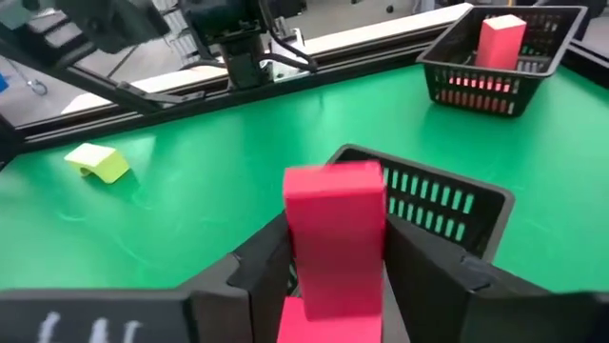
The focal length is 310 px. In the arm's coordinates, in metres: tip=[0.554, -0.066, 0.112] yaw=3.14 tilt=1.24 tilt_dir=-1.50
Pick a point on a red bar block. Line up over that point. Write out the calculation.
Red bar block: pixel (335, 224)
Where the gripper would land: (336, 225)
Gap right in the picture ≈ 0.001 m
Gap up in the picture ≈ -0.011 m
Picture right, in the arm's axes = (cos(yaw), sin(yaw)) = (cos(3.14), sin(3.14)) = (-1.000, 0.002)
Picture up, in the arm's axes = (-sin(yaw), cos(yaw)) = (-0.002, -1.000)
Move = gap right × picture right + gap up × picture up = 0.001 × (-1.000, 0.002) + (-0.011) × (-0.002, -1.000) = (-0.001, 0.011) m
Target = tip + move = (0.554, -0.066) + (-0.001, 0.011) = (0.553, -0.055) m
Distance to move = √((-0.001)² + 0.011²) = 0.011 m
Lined up before moving (within 0.02 m)? 0.011 < 0.02, so yes
